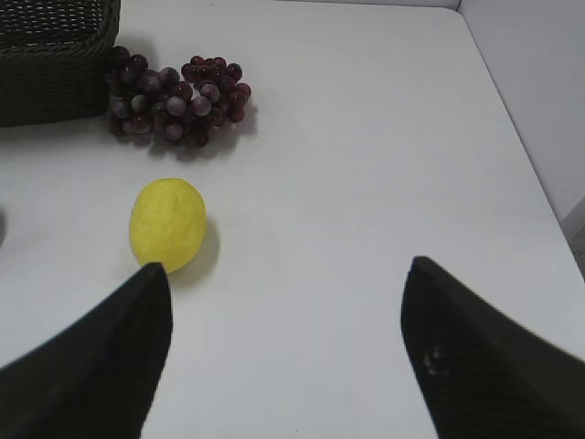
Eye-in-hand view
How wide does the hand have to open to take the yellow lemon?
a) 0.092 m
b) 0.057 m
b) 0.057 m
